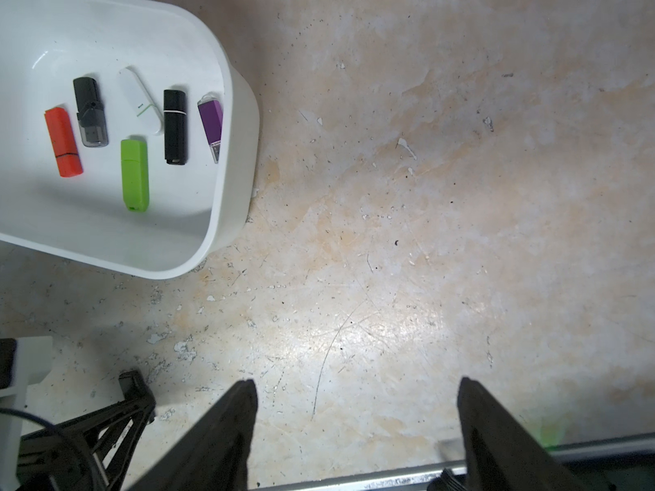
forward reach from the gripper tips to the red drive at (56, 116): 0.20 meters
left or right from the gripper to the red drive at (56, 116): Left
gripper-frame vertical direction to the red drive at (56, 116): Up
